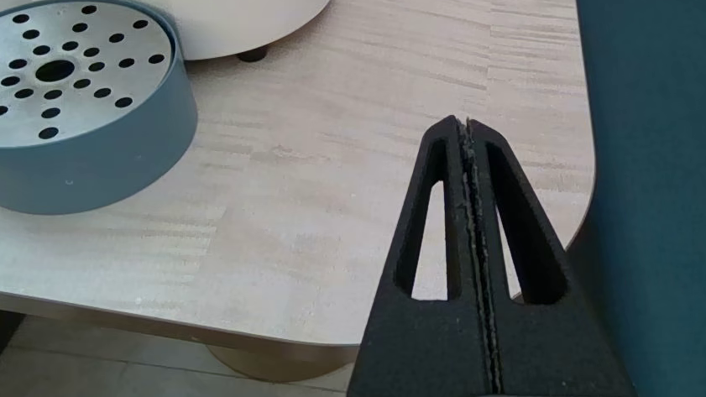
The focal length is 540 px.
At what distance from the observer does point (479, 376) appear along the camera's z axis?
0.070 meters

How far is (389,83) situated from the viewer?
34.1cm

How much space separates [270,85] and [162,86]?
8.2 cm

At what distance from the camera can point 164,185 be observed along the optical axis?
29.7 cm

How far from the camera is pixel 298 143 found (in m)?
0.311

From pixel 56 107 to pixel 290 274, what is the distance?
136 millimetres

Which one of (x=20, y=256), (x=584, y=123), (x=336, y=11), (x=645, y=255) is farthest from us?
(x=645, y=255)

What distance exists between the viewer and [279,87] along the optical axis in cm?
34.2

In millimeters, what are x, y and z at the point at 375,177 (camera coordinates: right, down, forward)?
(13, -12, 292)

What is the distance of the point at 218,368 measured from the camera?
1.034 metres

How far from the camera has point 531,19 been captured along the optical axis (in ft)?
1.237

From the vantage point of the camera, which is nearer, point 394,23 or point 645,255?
point 394,23

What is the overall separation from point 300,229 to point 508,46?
0.198 m

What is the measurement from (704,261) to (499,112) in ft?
1.356

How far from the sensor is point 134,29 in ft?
0.997

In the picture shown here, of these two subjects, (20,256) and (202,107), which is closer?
(20,256)

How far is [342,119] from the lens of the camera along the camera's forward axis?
322 millimetres

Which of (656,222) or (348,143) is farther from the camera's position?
(656,222)

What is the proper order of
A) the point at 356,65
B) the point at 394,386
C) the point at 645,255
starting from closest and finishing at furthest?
the point at 394,386, the point at 356,65, the point at 645,255

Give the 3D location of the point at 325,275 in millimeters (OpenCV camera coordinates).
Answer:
(-12, 36, 257)

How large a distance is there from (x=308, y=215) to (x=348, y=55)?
0.439 ft

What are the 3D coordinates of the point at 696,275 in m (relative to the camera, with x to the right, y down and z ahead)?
(0.375, 0.086, 0.557)

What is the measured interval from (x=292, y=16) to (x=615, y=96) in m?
0.575
